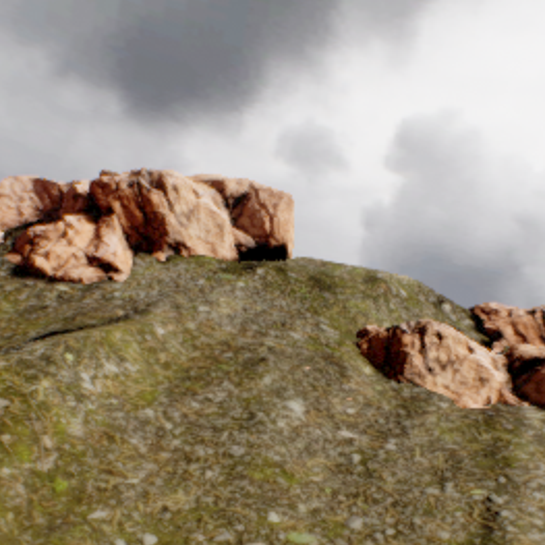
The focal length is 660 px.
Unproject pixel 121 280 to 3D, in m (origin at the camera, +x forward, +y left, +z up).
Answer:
(76.51, 16.65, -1.57)

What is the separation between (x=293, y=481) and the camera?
132 ft

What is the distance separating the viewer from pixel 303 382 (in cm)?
5513

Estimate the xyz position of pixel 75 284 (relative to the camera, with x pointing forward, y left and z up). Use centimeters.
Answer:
(7571, 2141, -203)

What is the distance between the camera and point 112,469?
39892 millimetres

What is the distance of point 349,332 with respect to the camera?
2765 inches

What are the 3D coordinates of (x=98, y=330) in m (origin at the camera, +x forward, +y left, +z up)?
(54.34, 13.80, -5.05)

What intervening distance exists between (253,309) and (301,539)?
131ft

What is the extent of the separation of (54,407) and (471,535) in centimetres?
2716

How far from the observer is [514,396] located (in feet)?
187

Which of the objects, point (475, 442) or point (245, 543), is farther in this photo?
point (475, 442)

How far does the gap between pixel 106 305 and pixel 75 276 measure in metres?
8.55

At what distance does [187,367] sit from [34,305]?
22.6 metres

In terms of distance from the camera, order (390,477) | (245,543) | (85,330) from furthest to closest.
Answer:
(85,330), (390,477), (245,543)

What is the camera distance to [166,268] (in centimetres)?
8031

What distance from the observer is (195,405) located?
49.4 metres

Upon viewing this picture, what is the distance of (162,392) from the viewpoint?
5005cm

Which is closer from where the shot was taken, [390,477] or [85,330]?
[390,477]

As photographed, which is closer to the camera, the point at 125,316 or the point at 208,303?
the point at 125,316

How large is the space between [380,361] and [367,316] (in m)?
13.6

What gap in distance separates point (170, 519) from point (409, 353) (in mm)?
32120

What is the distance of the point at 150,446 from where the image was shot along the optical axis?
142 feet

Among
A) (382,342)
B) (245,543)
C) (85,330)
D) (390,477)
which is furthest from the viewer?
(382,342)
